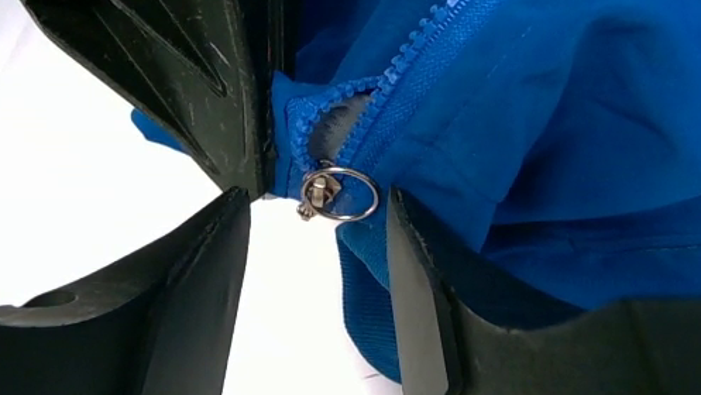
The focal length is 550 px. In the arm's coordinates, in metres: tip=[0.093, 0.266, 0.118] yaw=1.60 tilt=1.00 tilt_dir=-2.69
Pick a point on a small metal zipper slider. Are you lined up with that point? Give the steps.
Small metal zipper slider: at (319, 191)
Going straight down, the gripper lands at: (317, 200)
Gap right in the picture ≈ 0.005 m
Gap up in the picture ≈ 0.004 m
Picture right, in the arm's axes = (cos(yaw), sin(yaw)) = (cos(1.60), sin(1.60)) = (-0.029, 1.000)
Picture up, in the arm's axes = (-sin(yaw), cos(yaw)) = (-1.000, -0.029)
Move = gap right × picture right + gap up × picture up = 0.005 × (-0.029, 1.000) + 0.004 × (-1.000, -0.029) = (-0.004, 0.005) m
Goal = tip + move = (0.093, 0.266) + (-0.004, 0.005) = (0.089, 0.271) m
Length of the move = √((-0.004)² + 0.005²) = 0.006 m
Lined up (within 0.02 m)? 0.006 < 0.02, so yes
